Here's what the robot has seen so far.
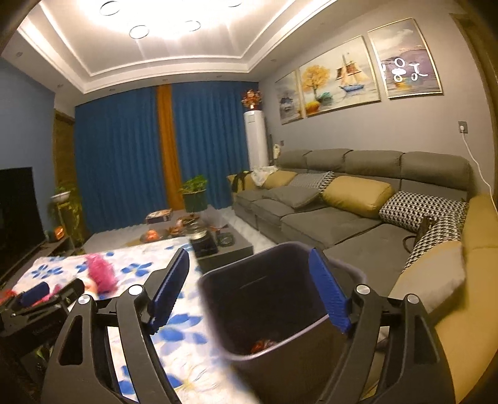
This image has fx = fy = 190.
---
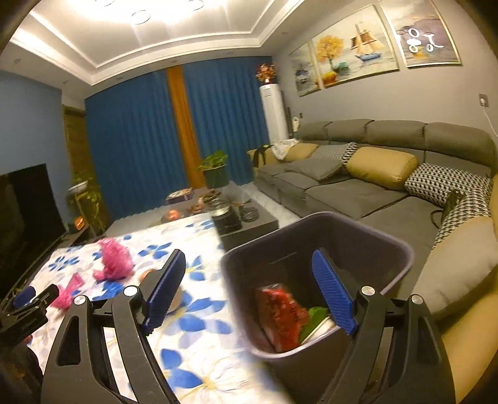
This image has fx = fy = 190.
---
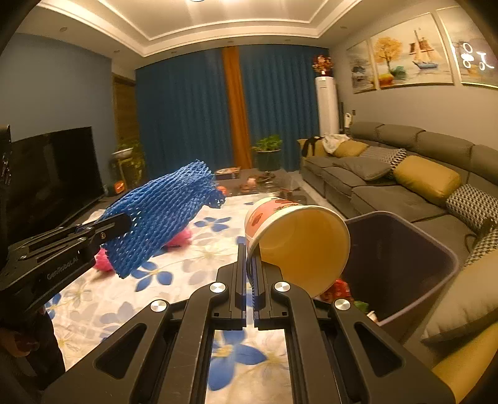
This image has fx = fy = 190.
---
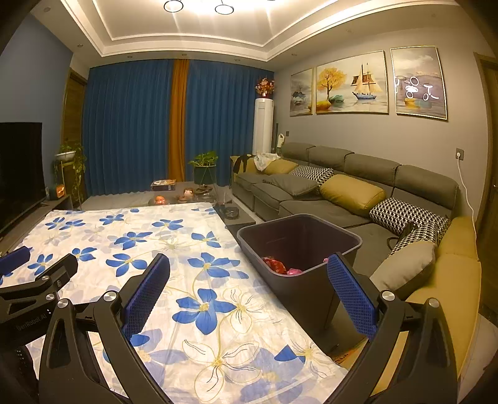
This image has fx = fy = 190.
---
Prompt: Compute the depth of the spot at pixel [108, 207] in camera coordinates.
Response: 2.26 metres.

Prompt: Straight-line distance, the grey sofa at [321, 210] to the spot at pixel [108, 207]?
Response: 2.73 metres.

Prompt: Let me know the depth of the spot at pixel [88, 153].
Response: 2.40 metres.

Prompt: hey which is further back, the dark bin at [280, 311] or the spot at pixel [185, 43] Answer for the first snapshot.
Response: The spot at pixel [185, 43].

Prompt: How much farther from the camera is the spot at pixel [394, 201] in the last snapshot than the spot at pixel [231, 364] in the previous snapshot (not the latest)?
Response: 1.02 metres.

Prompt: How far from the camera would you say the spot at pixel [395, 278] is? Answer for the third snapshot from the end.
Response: 0.15 metres.

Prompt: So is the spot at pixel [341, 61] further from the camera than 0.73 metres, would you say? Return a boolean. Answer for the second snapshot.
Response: True

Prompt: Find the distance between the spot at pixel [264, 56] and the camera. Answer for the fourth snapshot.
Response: 2.71 metres.

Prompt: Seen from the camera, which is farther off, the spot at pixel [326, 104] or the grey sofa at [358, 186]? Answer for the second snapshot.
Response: The spot at pixel [326, 104].

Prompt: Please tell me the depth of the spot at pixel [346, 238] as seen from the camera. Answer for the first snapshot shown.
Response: 1.07 metres.

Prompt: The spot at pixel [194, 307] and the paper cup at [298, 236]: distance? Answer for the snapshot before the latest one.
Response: 0.11 metres.

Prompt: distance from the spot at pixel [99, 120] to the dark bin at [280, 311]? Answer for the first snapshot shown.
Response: 3.75 metres.

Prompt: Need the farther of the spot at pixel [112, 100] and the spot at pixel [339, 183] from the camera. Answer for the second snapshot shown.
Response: The spot at pixel [112, 100].

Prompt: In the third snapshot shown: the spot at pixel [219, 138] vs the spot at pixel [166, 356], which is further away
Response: The spot at pixel [219, 138].

